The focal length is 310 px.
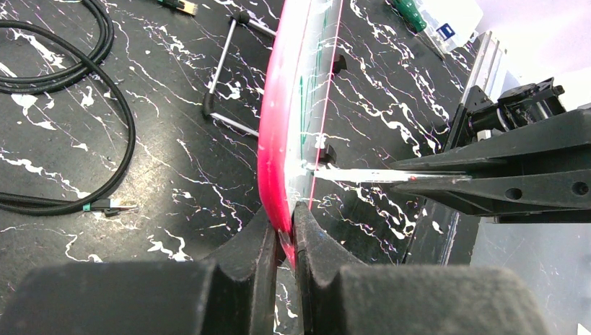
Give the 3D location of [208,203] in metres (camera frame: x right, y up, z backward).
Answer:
(-0.091, -0.037, -0.323)

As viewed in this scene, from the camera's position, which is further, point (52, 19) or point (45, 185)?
point (52, 19)

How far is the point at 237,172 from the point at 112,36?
0.188 metres

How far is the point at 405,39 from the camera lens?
1.851 feet

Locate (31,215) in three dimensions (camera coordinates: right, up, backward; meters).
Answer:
(-0.219, -0.040, -0.251)

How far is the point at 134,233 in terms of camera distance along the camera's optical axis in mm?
284

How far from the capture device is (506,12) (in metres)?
0.677

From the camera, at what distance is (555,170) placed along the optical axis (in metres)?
0.201

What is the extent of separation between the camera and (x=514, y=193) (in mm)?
207

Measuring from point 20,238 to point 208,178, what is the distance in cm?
16.2

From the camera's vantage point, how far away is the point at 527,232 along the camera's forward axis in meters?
0.602

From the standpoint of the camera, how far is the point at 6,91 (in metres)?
0.261

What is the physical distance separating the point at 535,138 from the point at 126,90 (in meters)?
0.348

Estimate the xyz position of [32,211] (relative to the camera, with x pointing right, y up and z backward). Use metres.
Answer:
(-0.216, -0.037, -0.249)

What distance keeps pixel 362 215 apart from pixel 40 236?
344 millimetres

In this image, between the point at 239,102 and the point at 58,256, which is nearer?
the point at 58,256

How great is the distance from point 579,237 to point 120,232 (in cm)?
90.5

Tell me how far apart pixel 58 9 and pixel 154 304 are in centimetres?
38.4

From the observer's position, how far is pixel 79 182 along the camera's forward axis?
272mm

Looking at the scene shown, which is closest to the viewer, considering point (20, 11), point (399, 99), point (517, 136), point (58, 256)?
point (517, 136)

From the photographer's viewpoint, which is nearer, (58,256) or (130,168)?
(58,256)

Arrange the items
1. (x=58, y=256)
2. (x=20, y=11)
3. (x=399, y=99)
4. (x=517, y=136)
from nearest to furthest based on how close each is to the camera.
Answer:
1. (x=517, y=136)
2. (x=58, y=256)
3. (x=20, y=11)
4. (x=399, y=99)

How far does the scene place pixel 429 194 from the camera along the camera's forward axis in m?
0.250
